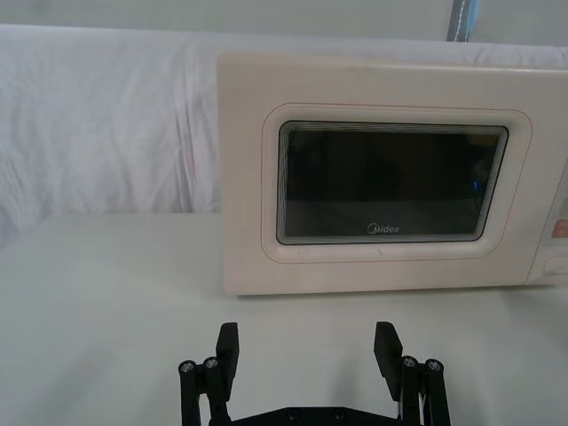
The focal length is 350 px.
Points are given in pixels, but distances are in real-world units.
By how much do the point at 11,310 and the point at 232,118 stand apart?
311mm

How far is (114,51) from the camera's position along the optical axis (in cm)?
58.1

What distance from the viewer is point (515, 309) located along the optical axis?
0.383 metres

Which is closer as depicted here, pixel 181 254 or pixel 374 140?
pixel 374 140

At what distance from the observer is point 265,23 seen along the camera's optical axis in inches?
32.58

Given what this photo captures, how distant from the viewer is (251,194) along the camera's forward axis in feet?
1.067

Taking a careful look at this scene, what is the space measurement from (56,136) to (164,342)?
479 mm

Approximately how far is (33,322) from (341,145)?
351 mm

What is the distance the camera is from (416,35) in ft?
2.805

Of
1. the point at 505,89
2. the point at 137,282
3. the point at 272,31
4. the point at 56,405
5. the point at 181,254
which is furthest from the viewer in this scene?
the point at 272,31

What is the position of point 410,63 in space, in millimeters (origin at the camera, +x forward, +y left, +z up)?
(304, -108, 131)

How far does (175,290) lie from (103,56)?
432mm

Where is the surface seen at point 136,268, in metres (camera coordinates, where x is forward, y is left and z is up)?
(0.445, 0.191, -0.070)

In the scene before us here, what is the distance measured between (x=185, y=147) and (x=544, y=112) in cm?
53.0

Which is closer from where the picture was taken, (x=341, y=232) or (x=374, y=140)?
(x=374, y=140)

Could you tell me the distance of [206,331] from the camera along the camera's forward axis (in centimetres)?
34.5

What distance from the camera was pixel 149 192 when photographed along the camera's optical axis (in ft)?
2.165

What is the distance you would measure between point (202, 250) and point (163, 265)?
5.9cm

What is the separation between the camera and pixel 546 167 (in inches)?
13.91

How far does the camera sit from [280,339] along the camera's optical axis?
0.334 m

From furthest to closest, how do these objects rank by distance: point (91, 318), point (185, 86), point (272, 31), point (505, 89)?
point (272, 31) > point (185, 86) > point (91, 318) > point (505, 89)

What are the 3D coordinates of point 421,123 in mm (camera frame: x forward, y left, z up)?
(323, -124, 83)

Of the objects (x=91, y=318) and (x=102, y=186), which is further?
(x=102, y=186)
